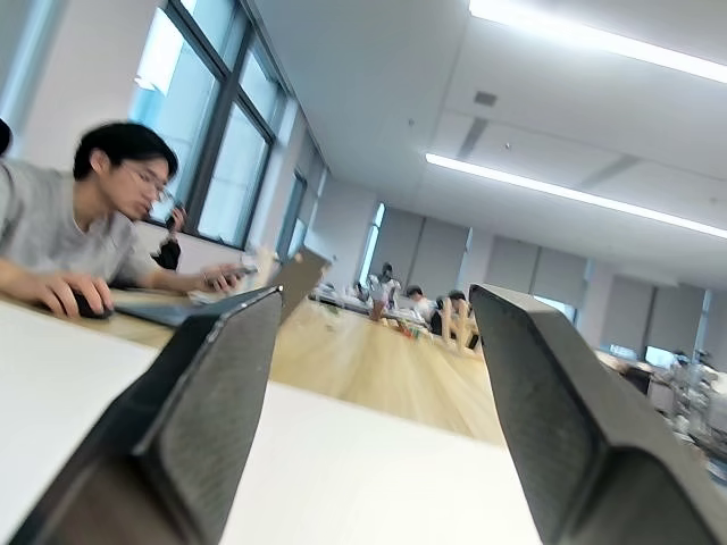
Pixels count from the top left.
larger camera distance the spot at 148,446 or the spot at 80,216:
The spot at 80,216.
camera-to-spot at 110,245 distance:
89.8 cm.
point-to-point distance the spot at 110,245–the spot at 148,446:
106.5 cm.
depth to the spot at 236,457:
7.8 cm.
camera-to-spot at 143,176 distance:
84.5 cm.
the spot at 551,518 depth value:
6.6 cm.
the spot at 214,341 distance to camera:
6.8 cm.
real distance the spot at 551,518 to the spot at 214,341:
7.3 cm.
